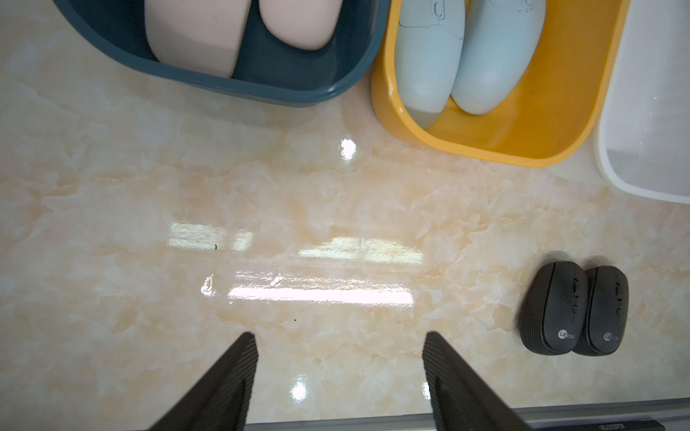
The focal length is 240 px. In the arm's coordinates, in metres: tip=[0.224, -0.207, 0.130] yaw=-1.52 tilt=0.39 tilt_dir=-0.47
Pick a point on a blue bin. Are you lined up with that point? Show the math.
Blue bin: pixel (283, 92)
Going straight down, the gripper lands at: (314, 252)
Offset right in the picture ≈ -0.022 m
Offset up in the picture ≈ 0.104 m
Picture right, in the arm's axes = (cos(yaw), sin(yaw)) = (cos(-1.52), sin(-1.52)) = (0.051, -0.999)
Picture up, in the arm's axes = (-sin(yaw), cos(yaw)) = (0.999, 0.051)
Move = offset right * picture right + offset up * picture up = -0.022 * (0.051, -0.999) + 0.104 * (0.999, 0.051) = (0.103, 0.027) m
Goal = tip + move = (0.224, -0.207) + (0.103, 0.027) = (0.327, -0.180) m
Distance to move = sqrt(0.103^2 + 0.027^2) = 0.106 m
Lined up (within 0.02 m)? 0.106 >= 0.02, so no
